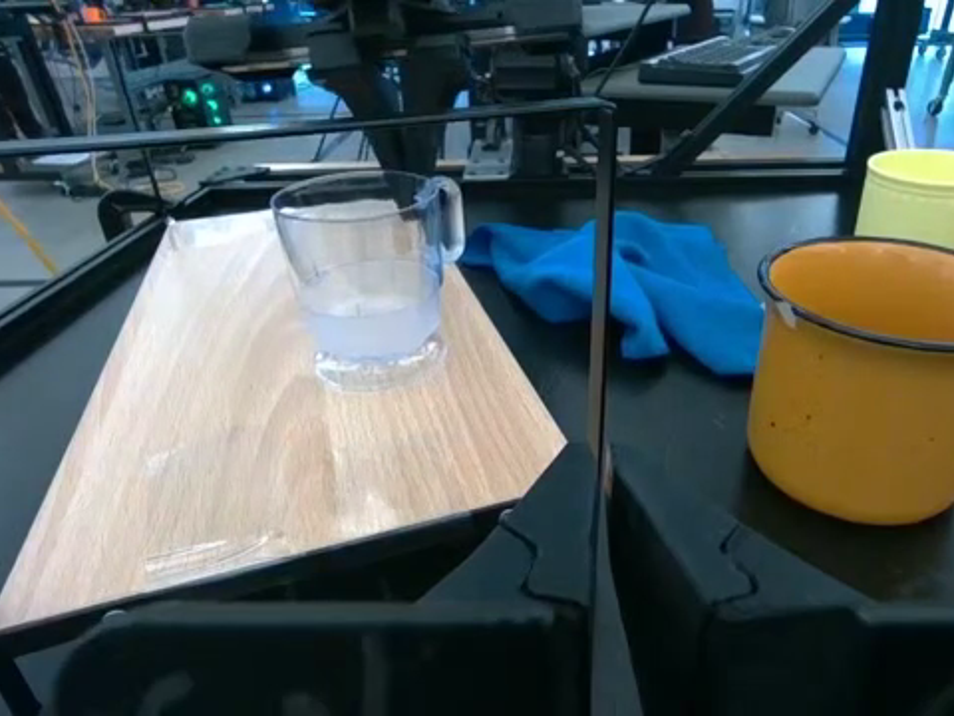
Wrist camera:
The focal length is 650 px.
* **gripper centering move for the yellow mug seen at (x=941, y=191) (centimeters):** right by 24.6, then up by 1.9
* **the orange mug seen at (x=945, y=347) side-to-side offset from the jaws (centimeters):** right by 13.6
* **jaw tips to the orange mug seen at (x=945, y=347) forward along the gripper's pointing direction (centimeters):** 12.4
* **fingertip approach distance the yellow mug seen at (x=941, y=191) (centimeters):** 32.9
